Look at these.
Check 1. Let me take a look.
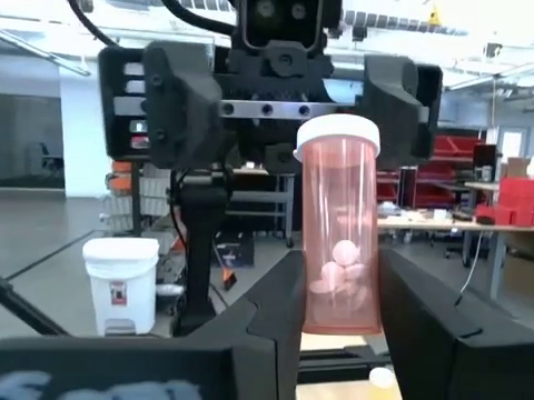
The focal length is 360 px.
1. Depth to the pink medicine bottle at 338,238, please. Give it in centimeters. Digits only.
9.7
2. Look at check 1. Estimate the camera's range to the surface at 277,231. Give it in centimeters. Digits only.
464.6
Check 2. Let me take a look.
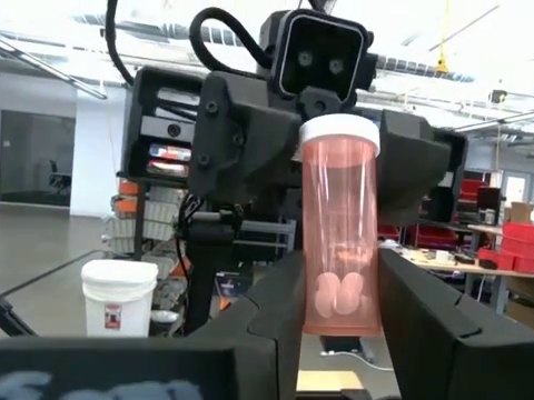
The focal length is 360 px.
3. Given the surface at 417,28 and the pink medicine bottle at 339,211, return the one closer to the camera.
pink medicine bottle at 339,211
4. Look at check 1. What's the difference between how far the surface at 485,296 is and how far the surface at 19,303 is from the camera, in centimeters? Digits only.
235.8
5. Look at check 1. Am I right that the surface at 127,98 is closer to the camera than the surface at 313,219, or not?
No
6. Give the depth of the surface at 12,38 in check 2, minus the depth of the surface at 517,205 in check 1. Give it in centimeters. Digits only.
206.5
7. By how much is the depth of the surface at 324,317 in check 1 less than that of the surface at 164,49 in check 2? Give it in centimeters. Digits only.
443.7
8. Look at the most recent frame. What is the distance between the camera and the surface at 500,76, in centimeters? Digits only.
412.3
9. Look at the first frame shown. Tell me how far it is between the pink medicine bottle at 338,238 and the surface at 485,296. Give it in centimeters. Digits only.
358.8
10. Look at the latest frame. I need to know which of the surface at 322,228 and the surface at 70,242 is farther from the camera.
surface at 70,242
